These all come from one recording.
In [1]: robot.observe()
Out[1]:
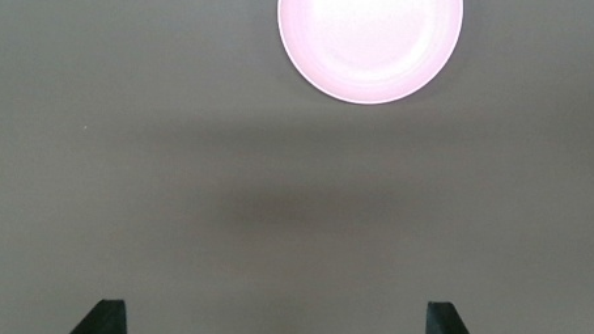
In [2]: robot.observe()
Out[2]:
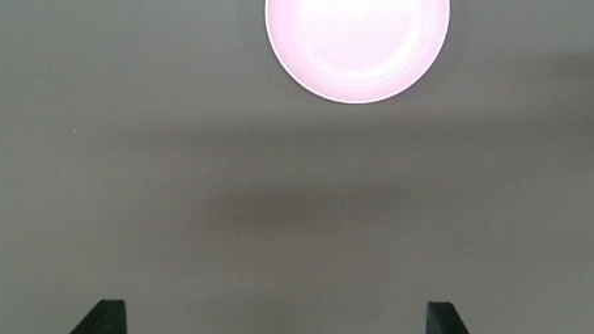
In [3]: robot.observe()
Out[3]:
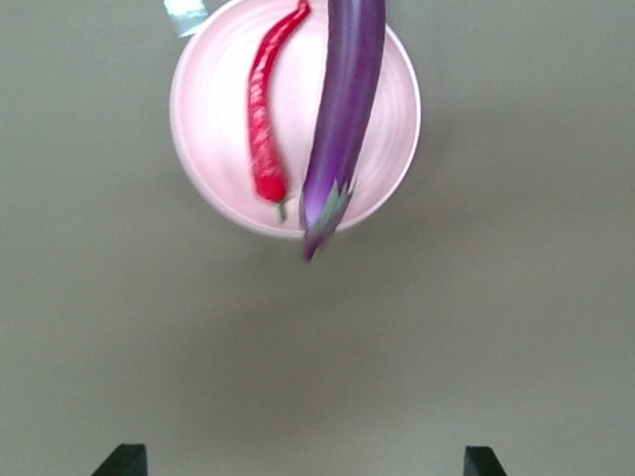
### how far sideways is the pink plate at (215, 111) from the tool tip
9.4 cm left

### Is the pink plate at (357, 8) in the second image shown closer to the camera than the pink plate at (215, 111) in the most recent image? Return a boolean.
False

